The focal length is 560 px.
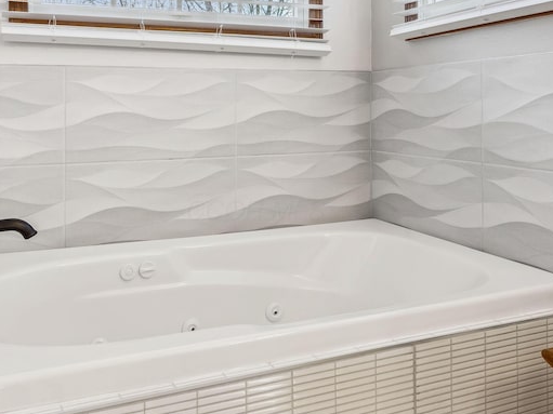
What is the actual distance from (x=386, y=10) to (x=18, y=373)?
2.01m

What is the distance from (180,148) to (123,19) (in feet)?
1.65

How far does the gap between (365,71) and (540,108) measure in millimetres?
919

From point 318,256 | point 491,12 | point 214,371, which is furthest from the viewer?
point 318,256

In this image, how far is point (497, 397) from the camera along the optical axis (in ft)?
4.64

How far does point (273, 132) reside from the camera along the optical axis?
228 centimetres

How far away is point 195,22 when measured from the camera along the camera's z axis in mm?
2114

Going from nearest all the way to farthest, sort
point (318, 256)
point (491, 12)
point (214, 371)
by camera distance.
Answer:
point (214, 371)
point (491, 12)
point (318, 256)

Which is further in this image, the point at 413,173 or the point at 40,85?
the point at 413,173

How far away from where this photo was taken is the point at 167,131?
6.90 ft

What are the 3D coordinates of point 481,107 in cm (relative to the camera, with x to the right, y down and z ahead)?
(69, -33, 190)

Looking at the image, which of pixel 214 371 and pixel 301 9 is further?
pixel 301 9

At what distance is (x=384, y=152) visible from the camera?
7.94 ft

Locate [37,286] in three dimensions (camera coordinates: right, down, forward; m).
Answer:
(-0.76, 0.26, 1.75)

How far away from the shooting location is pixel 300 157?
7.72ft

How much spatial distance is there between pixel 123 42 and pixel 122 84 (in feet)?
0.49

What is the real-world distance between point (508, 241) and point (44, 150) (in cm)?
161

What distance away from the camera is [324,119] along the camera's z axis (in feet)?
7.82

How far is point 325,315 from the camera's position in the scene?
2.08m

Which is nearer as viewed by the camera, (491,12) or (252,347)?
(252,347)

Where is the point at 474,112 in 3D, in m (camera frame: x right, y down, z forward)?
(0.67, -0.32, 1.93)

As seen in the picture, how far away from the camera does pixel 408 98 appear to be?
2.25m

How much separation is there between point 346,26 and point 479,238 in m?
1.08
